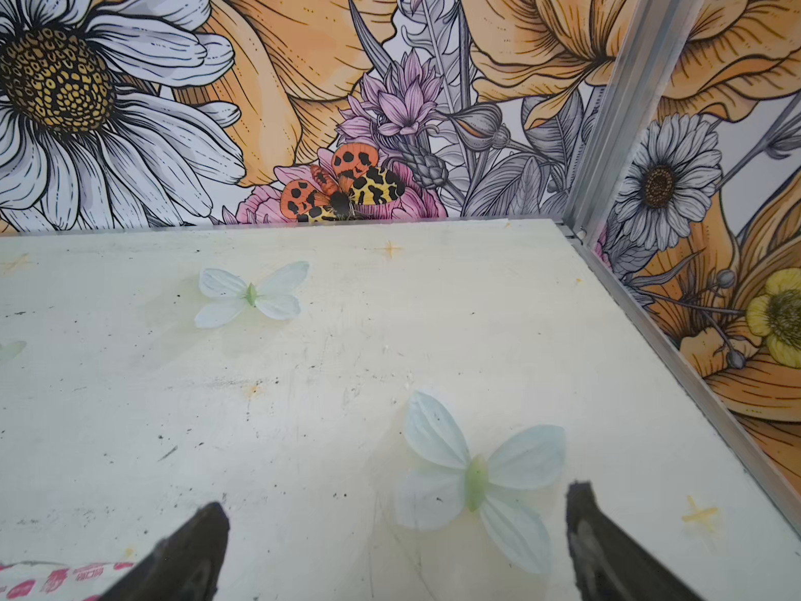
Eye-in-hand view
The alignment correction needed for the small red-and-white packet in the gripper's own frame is 18.0 centimeters left and 9.4 centimeters down.
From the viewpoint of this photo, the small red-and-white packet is 16.5 centimeters away.
